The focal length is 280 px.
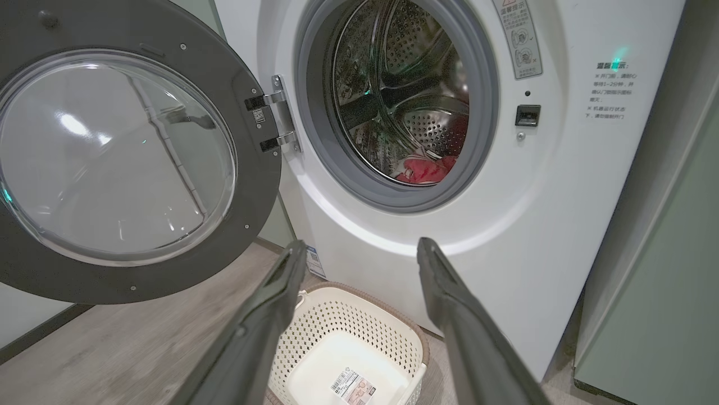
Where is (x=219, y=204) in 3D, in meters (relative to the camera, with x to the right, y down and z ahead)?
(-0.244, 0.002, 0.479)

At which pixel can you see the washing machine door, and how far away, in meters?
[132, 152], 0.380 meters

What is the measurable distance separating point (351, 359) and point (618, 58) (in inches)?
24.46

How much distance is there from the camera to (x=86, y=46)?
307 mm

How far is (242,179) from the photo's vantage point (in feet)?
1.610

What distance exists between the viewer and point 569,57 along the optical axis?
0.229 metres

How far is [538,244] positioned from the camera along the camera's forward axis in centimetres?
33.5

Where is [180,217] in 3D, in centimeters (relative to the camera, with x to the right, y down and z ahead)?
(-29.5, 2.4, 44.8)

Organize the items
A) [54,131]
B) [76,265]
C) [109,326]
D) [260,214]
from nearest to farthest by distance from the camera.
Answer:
1. [54,131]
2. [76,265]
3. [260,214]
4. [109,326]

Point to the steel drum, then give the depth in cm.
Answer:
(402, 84), 66.7 cm

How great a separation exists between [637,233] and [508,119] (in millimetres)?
186

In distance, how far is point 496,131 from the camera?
1.037 ft

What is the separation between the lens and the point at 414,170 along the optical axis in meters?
0.612

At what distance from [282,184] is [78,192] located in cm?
34.9

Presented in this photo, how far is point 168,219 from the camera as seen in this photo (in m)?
0.439

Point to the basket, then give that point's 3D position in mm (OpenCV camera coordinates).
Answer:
(347, 349), at (-23, 319, 597)

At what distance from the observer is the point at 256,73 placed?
480 millimetres

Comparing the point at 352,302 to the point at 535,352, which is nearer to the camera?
the point at 535,352

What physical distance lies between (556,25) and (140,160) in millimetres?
522

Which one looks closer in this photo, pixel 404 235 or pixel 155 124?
pixel 155 124
